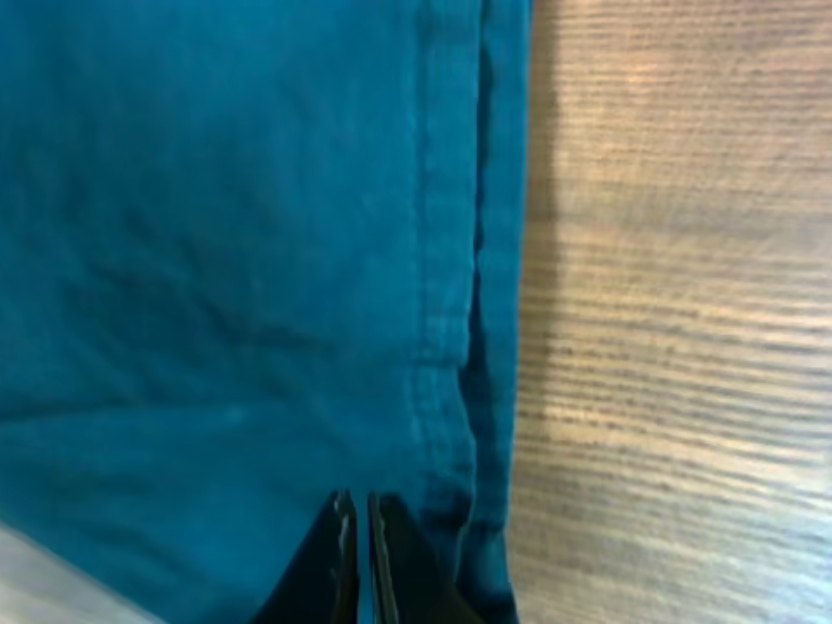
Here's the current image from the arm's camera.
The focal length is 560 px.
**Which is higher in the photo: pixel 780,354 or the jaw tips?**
Pixel 780,354 is higher in the photo.

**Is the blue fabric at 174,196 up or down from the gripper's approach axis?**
The gripper should go up.

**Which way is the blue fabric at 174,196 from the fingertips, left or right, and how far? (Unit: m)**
My estimate is 0.048 m left.

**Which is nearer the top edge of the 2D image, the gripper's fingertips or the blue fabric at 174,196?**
The blue fabric at 174,196 is closer to the top edge than the gripper's fingertips.

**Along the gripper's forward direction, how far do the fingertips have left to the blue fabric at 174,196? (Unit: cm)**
About 6.2 cm, forward only.

